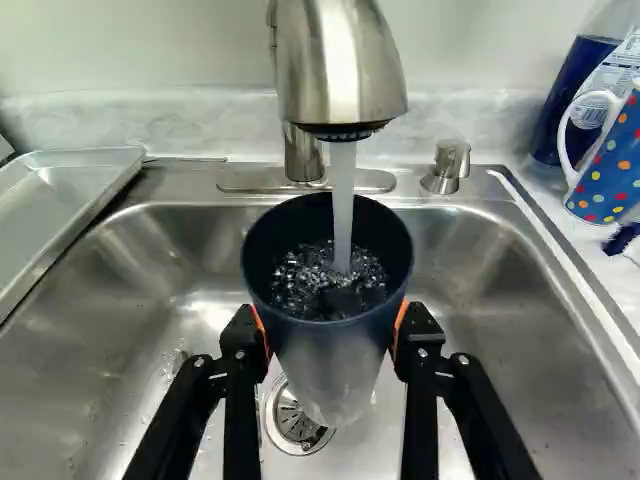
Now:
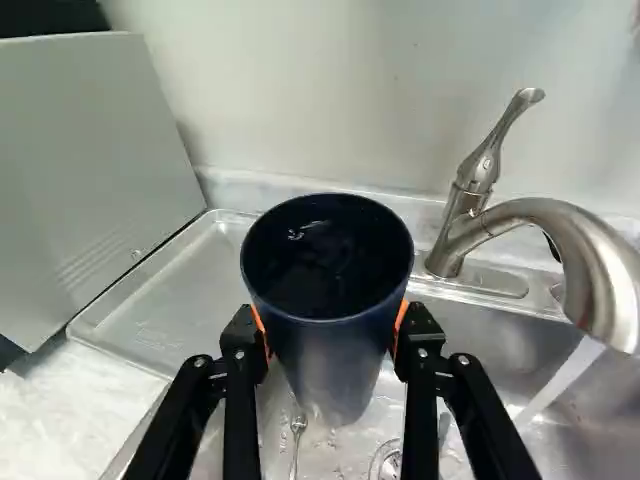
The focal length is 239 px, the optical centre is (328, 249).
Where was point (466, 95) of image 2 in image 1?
out of view
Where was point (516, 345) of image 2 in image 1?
hidden
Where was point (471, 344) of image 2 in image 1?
hidden
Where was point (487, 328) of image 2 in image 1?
hidden
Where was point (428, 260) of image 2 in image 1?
[286, 169]
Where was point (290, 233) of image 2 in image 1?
moved
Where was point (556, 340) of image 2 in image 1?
[426, 230]
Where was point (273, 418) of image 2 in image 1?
[144, 383]
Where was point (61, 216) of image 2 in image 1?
out of view
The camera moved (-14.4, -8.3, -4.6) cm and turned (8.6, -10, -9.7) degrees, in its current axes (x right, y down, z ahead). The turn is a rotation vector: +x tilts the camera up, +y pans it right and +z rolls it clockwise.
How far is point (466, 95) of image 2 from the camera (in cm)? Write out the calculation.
Same point in image 1: out of view, so can't triangulate
Depth by eye ≈ 33.1 cm
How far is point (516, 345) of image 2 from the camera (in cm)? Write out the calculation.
Same point in image 1: hidden, so can't triangulate
Depth by eye ≈ 35.6 cm
